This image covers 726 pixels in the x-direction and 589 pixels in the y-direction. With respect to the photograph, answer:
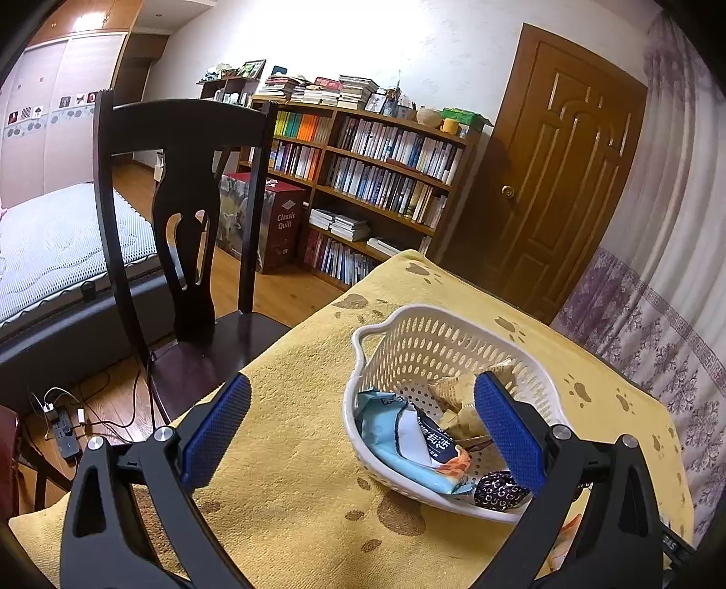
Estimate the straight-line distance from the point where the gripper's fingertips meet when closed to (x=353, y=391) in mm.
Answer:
22

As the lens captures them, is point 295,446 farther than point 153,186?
No

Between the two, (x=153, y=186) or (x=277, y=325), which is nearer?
(x=277, y=325)

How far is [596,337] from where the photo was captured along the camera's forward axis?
0.96 metres

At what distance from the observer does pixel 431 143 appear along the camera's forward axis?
1.30 meters

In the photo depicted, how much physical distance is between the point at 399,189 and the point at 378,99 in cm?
56.8

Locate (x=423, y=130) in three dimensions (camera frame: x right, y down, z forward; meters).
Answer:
(0.325, -0.867, 1.243)

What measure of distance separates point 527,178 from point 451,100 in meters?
0.63

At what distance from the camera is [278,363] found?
8.51 inches

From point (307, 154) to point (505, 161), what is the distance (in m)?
1.25

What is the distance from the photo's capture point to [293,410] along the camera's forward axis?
19.1 centimetres

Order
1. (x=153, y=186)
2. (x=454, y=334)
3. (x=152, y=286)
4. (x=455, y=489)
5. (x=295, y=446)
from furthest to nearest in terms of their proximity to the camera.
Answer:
1. (x=153, y=186)
2. (x=152, y=286)
3. (x=454, y=334)
4. (x=295, y=446)
5. (x=455, y=489)

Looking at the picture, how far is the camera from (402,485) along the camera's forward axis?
10.8 cm

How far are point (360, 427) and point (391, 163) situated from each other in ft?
5.01

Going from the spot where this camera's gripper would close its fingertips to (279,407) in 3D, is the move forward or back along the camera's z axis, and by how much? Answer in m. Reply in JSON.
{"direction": "forward", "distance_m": 0.057}

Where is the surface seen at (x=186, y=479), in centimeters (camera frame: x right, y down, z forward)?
(-4.7, 4.9, 5.2)

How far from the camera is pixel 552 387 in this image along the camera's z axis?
190 millimetres

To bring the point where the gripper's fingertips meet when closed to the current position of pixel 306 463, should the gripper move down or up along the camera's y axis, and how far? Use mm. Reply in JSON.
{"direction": "down", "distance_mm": 78}

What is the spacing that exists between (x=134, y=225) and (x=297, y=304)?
1024 mm

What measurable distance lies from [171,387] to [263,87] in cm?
212.6

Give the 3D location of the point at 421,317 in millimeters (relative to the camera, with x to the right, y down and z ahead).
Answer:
(53, 18, 241)

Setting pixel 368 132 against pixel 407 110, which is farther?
pixel 368 132

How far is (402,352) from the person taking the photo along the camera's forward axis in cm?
24.7

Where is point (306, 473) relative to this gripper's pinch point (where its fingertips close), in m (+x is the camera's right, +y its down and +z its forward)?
(-0.036, 0.083, 0.026)

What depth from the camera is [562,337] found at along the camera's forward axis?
0.42 meters

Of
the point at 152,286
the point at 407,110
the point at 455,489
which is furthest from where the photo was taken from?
the point at 407,110

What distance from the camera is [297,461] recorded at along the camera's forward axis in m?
0.16
